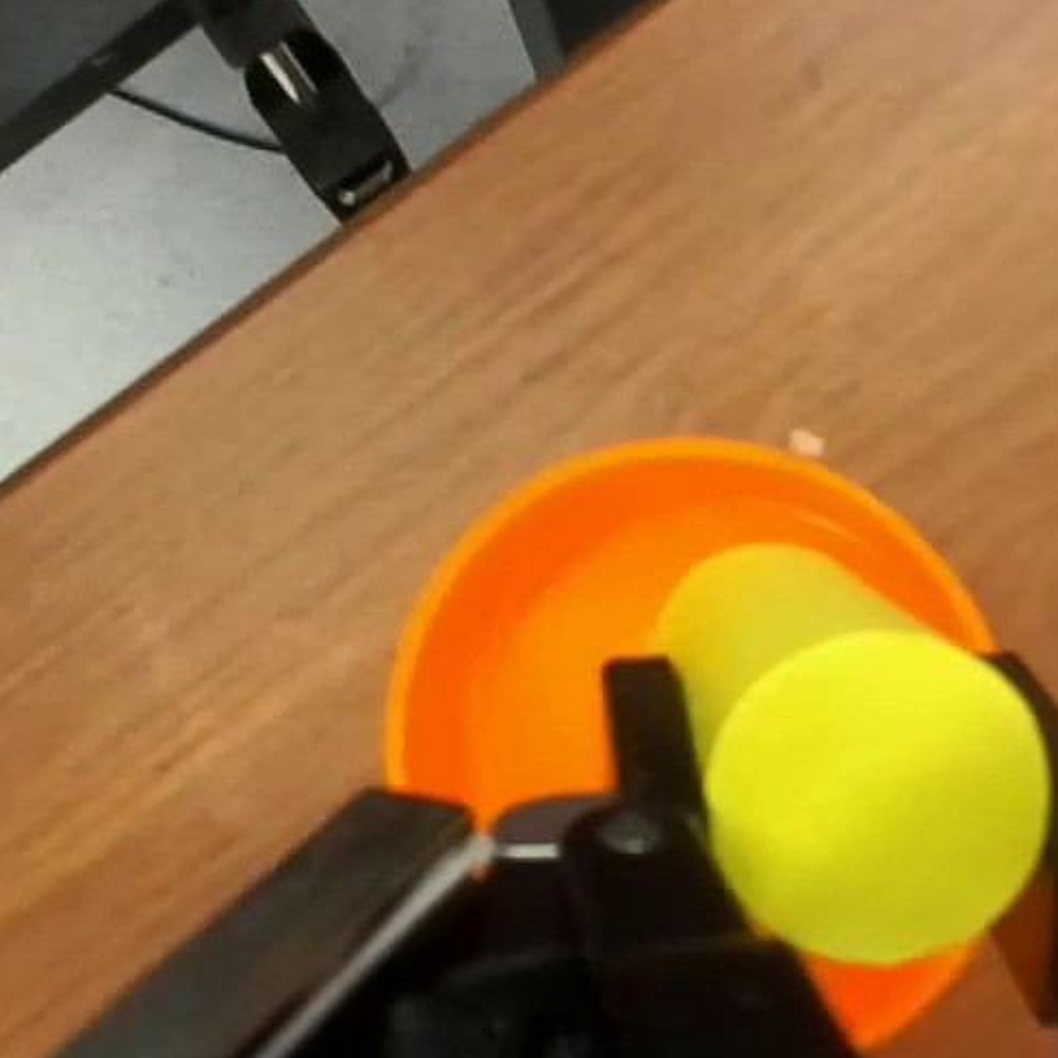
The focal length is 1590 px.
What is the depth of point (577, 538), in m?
0.243
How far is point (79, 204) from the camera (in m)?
1.057
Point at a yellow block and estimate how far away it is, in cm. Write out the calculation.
Pixel: (872, 753)
Endpoints: (706, 786), (1022, 699)
Size in pixels = √((1022 − 706)² + (786 − 699)²) = 328 px
True size ≈ 2.8 cm
Distance = focal length × true size / size in pixels = 1590 × 2.8 / 328 = 13.6 cm
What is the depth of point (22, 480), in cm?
27.4
